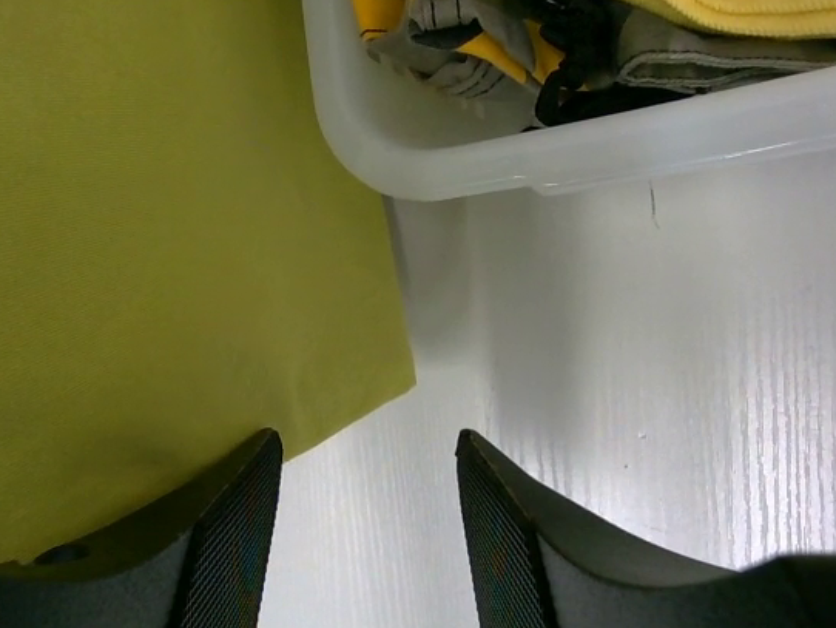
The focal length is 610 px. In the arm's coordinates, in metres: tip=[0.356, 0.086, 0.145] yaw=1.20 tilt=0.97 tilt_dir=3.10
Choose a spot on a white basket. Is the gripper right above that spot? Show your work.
White basket: pixel (404, 138)
Going straight down, the gripper lands at: (503, 405)
Error right in the picture ~ -0.001 m
Error up in the picture ~ 0.085 m
Picture right, in the arm's axes = (cos(yaw), sin(yaw)) = (cos(1.20), sin(1.20)) = (0.362, 0.932)
Picture up, in the arm's axes = (-sin(yaw), cos(yaw)) = (-0.932, 0.362)
Move = error right * picture right + error up * picture up = -0.001 * (0.362, 0.932) + 0.085 * (-0.932, 0.362) = (-0.080, 0.030) m
New position = tip + move = (0.356, 0.086) + (-0.080, 0.030) = (0.276, 0.116) m
Length of the move = sqrt((-0.080)**2 + 0.030**2) = 0.085 m
Lined up (within 0.02 m)? 0.085 >= 0.02, so no
